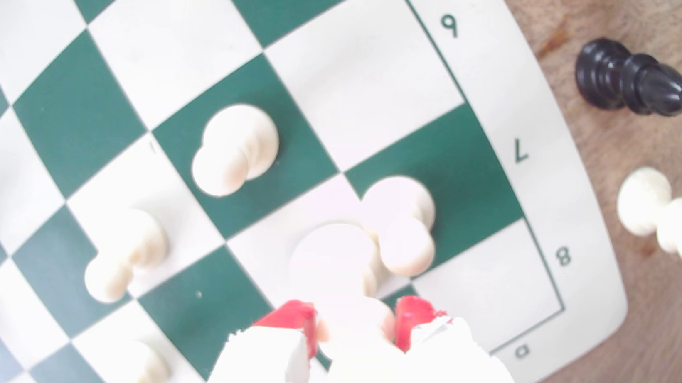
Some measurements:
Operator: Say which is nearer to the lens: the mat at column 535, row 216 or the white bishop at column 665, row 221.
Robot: white bishop
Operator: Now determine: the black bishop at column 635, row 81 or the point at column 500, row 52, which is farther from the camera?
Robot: point at column 500, row 52
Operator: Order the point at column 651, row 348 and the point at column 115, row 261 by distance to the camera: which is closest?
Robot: point at column 115, row 261
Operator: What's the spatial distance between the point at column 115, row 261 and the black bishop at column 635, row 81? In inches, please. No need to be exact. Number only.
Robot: 5
